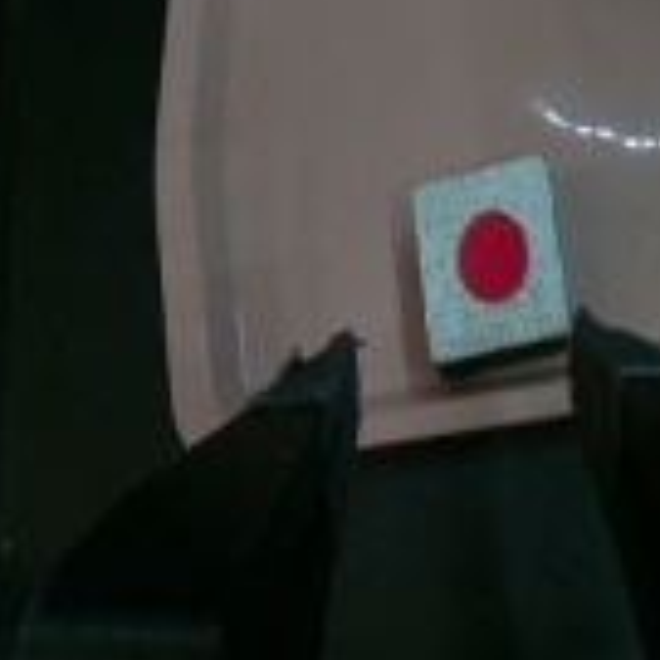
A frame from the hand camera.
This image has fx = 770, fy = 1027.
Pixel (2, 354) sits 25.8 cm from the camera.
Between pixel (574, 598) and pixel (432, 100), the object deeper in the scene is pixel (432, 100).
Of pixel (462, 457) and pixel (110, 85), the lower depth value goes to pixel (462, 457).
